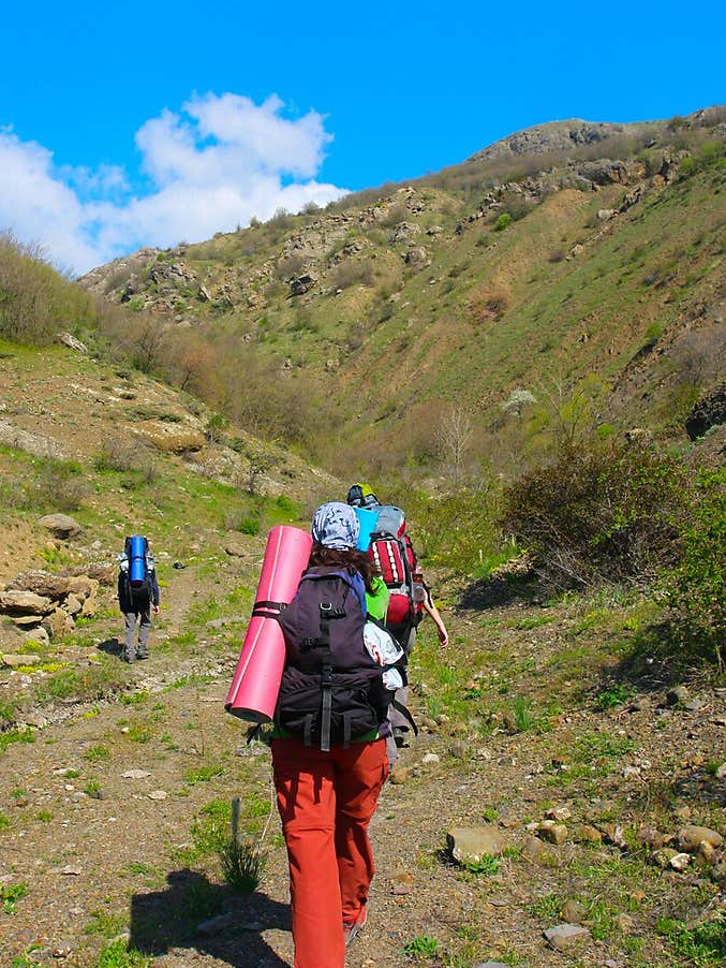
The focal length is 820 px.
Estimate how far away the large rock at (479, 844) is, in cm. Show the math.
Endpoints: (447, 846), (504, 846)
True span: about 29.6 cm
Span in the image = 504 - 447 = 57 px
Depth = focal length * true span / span in the image = 820 * 29.6 / 57 = 425.8 cm
